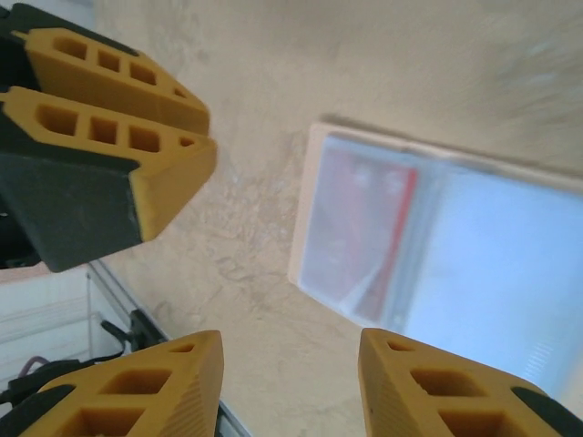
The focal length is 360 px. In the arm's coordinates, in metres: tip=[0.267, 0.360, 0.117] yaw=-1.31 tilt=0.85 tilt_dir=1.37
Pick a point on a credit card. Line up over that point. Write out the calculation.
Credit card: at (360, 228)
Spot straight below the gripper: (449, 271)
Offset right in the image ≈ -0.052 m
Offset up in the image ≈ 0.013 m
Image right, in the arm's axes = (cos(yaw), sin(yaw)) = (cos(-1.31), sin(-1.31)) = (0.258, -0.966)
Image up, in the arm's axes = (-sin(yaw), cos(yaw)) = (0.966, 0.258)
Move = offset right × image right + offset up × image up = -0.052 × (0.258, -0.966) + 0.013 × (0.966, 0.258) = (-0.001, 0.054) m
New position = tip + move = (0.267, 0.360) + (-0.001, 0.054) = (0.266, 0.414) m
Length of the move = √((-0.001)² + 0.054²) = 0.054 m
Already lined up (within 0.02 m)? 0.054 ≥ 0.02, so no
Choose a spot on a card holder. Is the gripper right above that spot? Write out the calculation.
Card holder: at (492, 264)
Spot straight below the gripper: (449, 271)
Offset right in the image ≈ 0.017 m
Offset up in the image ≈ 0.006 m
Image right, in the arm's axes = (cos(yaw), sin(yaw)) = (cos(-1.31), sin(-1.31)) = (0.258, -0.966)
Image up, in the arm's axes = (-sin(yaw), cos(yaw)) = (0.966, 0.258)
Move = offset right × image right + offset up × image up = 0.017 × (0.258, -0.966) + 0.006 × (0.966, 0.258) = (0.010, -0.015) m
New position = tip + move = (0.267, 0.360) + (0.010, -0.015) = (0.277, 0.345) m
Length of the move = √(0.010² + (-0.015)²) = 0.018 m
Lined up (within 0.02 m)? 0.018 < 0.02, so yes
